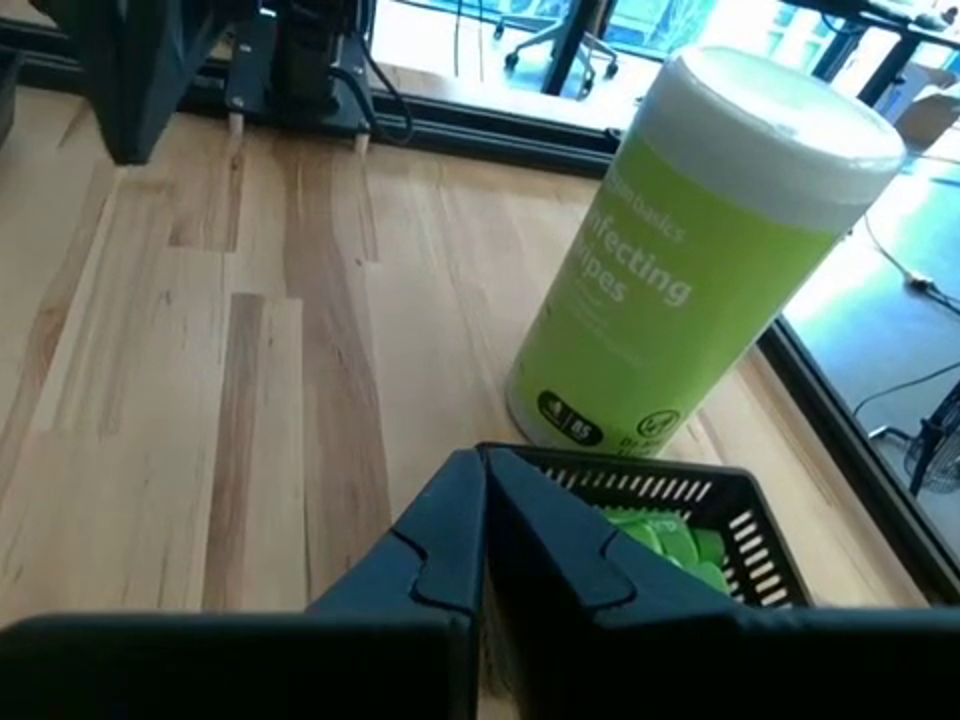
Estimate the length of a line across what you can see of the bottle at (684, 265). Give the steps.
Real size ≈ 9.6 cm
Edge pixels: (586, 214), (776, 313)
Size in the image = sqrt((776 - 586)^2 + (313 - 214)^2) = 214 px
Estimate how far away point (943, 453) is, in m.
1.53
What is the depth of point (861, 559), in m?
0.39
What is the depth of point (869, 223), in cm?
293.3
